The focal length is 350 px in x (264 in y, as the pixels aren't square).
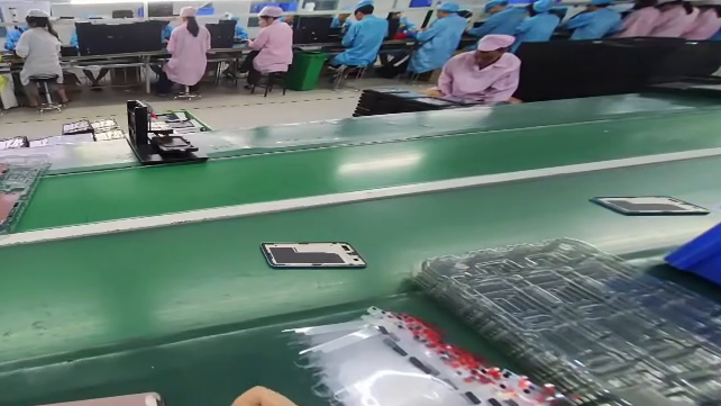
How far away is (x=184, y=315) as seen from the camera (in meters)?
0.482

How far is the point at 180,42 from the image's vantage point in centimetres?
347.2

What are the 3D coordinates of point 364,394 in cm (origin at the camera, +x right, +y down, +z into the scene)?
(0.4, 28.3, 48.0)

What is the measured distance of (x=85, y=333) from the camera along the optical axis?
386 millimetres

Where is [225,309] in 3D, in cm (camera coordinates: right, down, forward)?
(-16.9, 21.2, 52.3)

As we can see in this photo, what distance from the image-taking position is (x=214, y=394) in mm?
399

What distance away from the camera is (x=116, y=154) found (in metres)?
0.912

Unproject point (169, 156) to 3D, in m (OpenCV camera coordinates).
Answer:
(-0.474, -0.178, 0.937)

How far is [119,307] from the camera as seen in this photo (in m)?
0.451

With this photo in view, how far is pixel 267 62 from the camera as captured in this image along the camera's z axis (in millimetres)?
4618

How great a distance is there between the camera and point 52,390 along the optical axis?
30.5 cm

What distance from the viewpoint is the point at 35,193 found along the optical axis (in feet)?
1.976
